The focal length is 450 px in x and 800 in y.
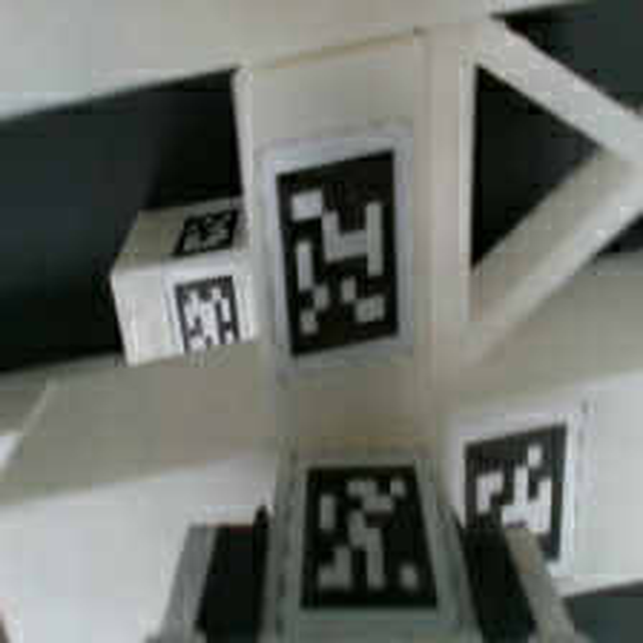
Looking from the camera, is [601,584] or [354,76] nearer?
[354,76]

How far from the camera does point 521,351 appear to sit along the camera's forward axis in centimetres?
9.2

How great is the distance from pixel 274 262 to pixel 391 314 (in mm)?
21

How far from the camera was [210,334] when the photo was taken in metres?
0.152

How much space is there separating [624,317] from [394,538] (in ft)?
0.202

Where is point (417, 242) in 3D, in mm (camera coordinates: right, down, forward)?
(16, -7, 77)

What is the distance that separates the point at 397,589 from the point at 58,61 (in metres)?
0.065

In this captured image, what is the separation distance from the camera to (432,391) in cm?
8.7

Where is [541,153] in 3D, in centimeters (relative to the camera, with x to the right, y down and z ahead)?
(7.8, -3.4, 16.6)

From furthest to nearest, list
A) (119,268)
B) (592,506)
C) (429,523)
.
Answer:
(119,268)
(592,506)
(429,523)

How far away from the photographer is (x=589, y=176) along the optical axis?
0.299 feet

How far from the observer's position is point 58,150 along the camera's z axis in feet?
0.547

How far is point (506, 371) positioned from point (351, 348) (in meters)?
0.032

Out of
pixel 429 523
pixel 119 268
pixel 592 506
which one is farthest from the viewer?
pixel 119 268

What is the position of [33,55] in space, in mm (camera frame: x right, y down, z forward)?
(-43, -22, 67)

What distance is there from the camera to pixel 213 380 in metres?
0.102

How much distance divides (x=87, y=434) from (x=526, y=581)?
0.085m

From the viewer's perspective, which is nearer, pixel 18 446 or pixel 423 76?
pixel 423 76

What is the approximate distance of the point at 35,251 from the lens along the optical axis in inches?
6.89

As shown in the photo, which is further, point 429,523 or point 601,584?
point 601,584

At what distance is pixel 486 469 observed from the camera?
0.086m

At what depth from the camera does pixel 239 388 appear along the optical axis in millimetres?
98

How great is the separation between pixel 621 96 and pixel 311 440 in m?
0.147
